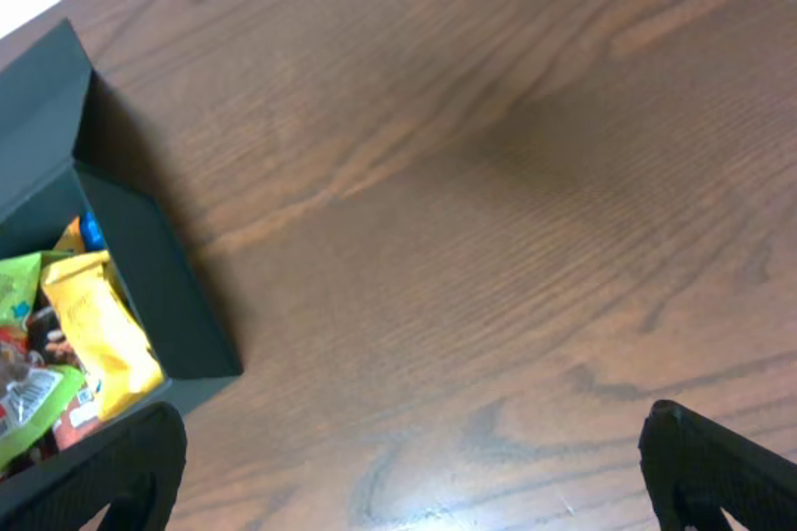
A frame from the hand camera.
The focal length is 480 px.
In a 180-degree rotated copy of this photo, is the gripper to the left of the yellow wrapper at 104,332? yes
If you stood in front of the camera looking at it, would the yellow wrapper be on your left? no
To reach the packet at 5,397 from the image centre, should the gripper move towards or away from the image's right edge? away from
